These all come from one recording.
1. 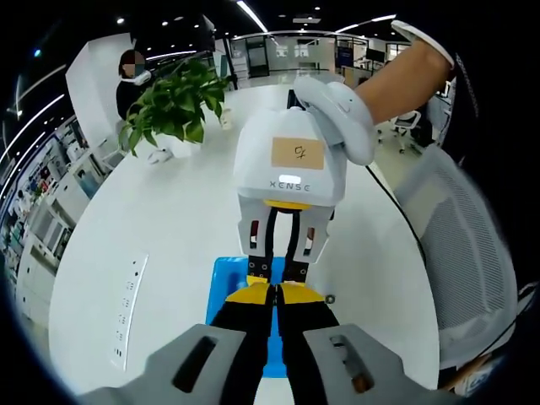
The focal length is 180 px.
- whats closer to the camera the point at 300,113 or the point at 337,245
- The point at 300,113 is closest.
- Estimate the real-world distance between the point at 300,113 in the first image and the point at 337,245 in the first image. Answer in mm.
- Roughly 264 mm.
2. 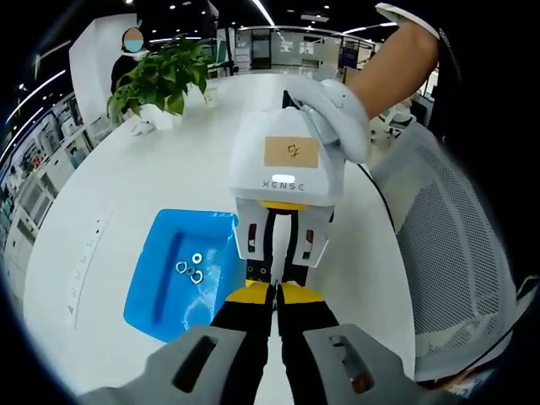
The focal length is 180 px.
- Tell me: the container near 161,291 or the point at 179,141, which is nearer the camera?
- The container near 161,291 is the nearer one.
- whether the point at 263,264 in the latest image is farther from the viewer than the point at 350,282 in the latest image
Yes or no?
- No.
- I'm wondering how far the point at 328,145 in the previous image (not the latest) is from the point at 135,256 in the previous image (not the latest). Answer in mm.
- approx 449 mm
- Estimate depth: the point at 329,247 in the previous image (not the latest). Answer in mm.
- Looks like 299 mm.
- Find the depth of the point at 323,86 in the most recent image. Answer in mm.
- The camera is 77 mm from the point at 323,86 in the most recent image.
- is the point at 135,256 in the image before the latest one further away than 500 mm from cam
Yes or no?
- No.
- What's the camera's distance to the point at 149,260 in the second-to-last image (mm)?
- I'd say 305 mm.
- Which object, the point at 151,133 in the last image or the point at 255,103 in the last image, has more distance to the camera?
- The point at 255,103 in the last image, it's more distant.
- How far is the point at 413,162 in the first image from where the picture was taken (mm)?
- It's roughly 1598 mm from the lens.
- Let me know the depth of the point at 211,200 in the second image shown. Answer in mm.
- 302 mm, roughly.
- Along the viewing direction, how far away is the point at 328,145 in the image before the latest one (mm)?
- Approximately 90 mm.
